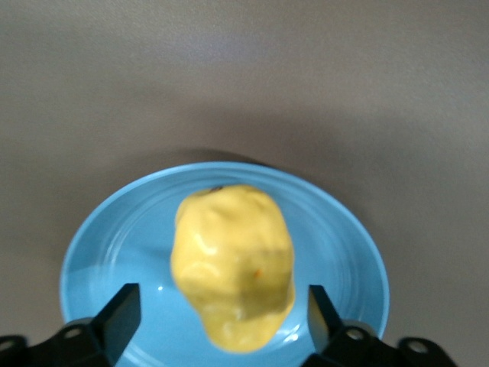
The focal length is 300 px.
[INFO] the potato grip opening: 6.0 cm
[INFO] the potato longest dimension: 8.6 cm
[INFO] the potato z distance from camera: 13.1 cm
